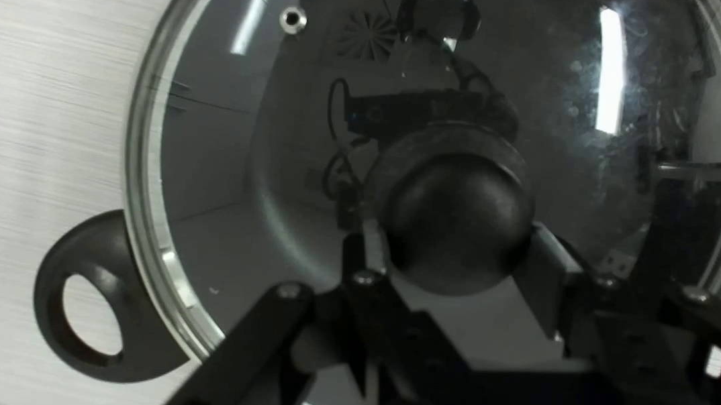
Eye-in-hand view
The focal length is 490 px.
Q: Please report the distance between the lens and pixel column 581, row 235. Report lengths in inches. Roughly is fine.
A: about 8in
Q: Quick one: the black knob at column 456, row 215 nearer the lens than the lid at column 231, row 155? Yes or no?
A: yes
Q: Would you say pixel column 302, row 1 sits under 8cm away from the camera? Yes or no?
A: no
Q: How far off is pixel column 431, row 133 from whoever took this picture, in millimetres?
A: about 167mm
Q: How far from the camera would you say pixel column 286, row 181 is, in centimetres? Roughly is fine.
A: about 22cm
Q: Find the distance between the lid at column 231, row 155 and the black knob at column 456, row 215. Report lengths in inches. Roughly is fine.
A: about 4in
